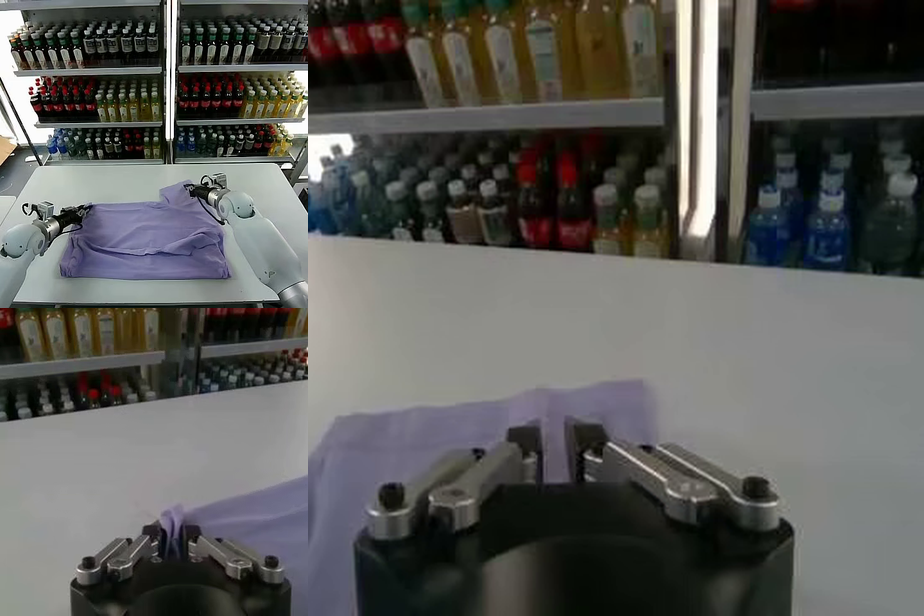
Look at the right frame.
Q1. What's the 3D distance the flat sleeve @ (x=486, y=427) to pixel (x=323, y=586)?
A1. about 8.9cm

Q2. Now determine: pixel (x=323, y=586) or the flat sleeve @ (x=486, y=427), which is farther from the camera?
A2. the flat sleeve @ (x=486, y=427)

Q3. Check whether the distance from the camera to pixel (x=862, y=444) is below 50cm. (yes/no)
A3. yes

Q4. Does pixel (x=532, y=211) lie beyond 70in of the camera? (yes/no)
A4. no

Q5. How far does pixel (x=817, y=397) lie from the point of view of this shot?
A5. about 24.7cm

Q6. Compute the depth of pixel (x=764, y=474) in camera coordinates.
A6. about 21.9cm

